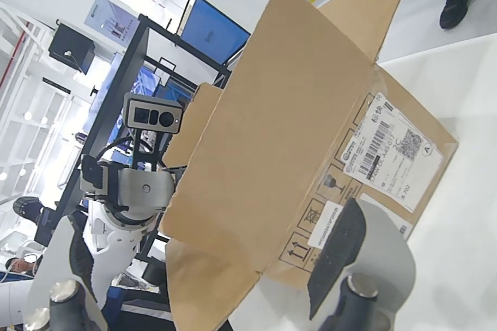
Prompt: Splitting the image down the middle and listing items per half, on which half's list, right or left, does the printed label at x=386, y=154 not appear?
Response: left

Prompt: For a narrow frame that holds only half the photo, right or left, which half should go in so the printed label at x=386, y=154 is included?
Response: right

